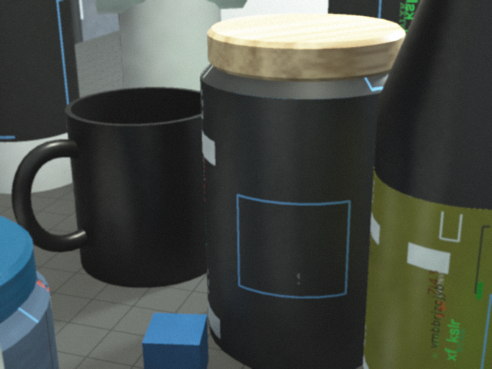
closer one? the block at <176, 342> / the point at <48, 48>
The block at <176, 342>.
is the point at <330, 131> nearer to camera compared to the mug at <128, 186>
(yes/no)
Yes.
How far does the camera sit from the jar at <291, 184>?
Approx. 11.0 inches.
